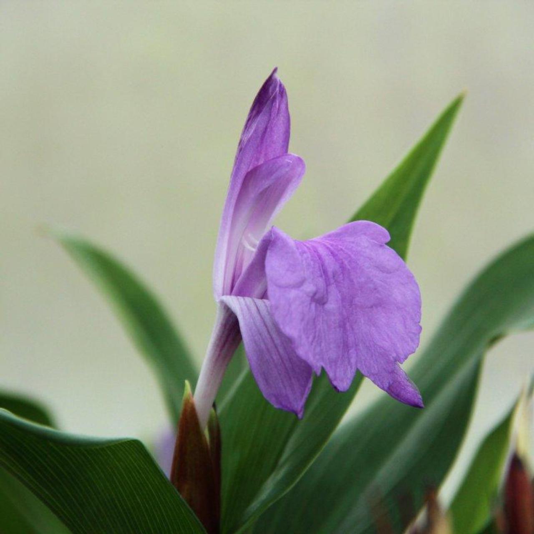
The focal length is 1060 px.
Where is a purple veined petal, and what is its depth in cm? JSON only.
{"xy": [251, 155], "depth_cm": 17.5}
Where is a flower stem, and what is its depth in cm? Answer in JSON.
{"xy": [215, 360], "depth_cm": 17.6}
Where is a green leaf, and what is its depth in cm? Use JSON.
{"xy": [138, 318], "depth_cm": 25.5}
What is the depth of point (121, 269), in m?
0.258
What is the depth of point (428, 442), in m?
0.213
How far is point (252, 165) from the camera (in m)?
0.177
